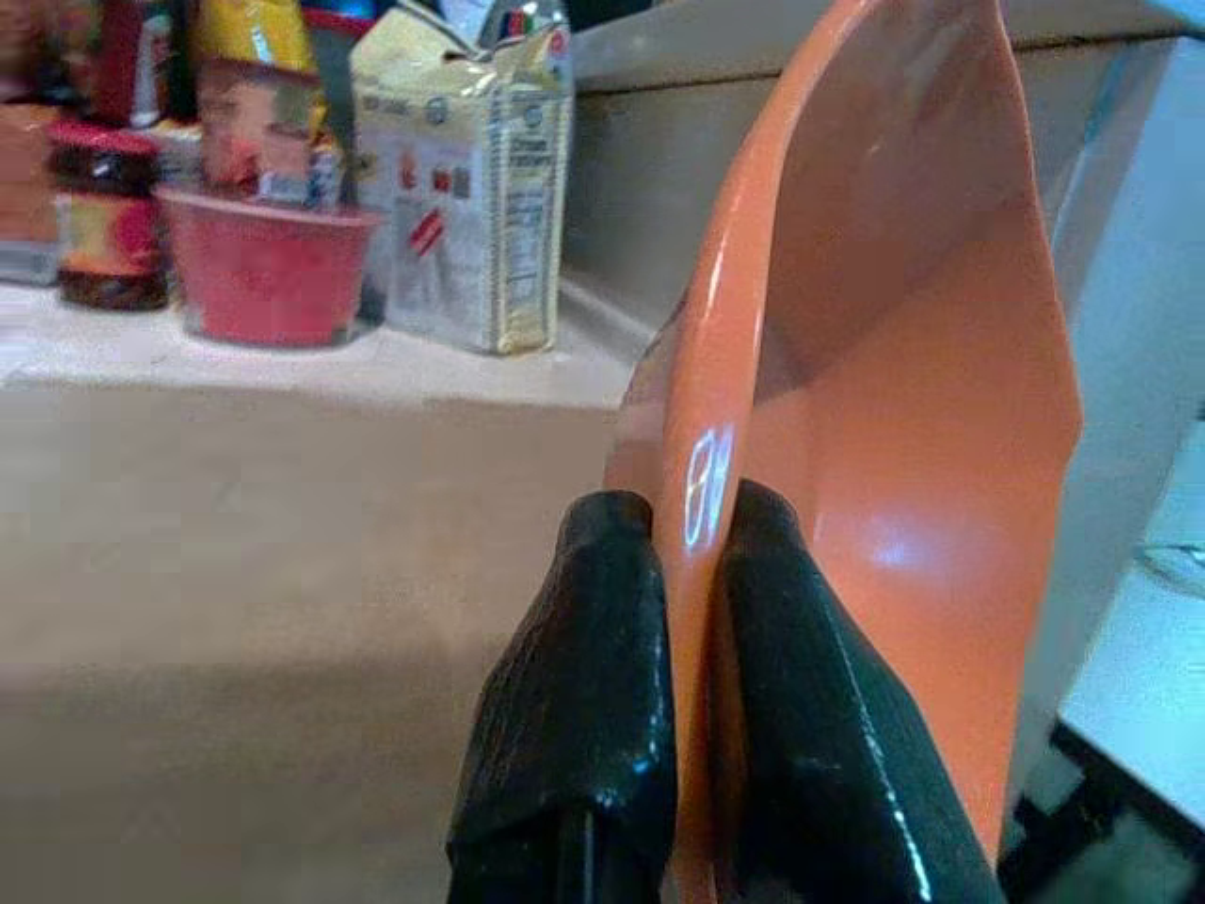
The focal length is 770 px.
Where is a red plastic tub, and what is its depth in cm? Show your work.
Location: (270, 274)
Edge pixels: (250, 344), (268, 206)
Size in the image = √((268 - 250)² + (344 - 206)²) = 139 px
True size ≈ 8.3 cm
Distance from the camera = focal length · true size / size in the image = 770 · 8.3 / 139 = 46.0 cm
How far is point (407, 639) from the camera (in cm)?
22.4
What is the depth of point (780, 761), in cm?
5.8
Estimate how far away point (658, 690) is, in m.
0.060
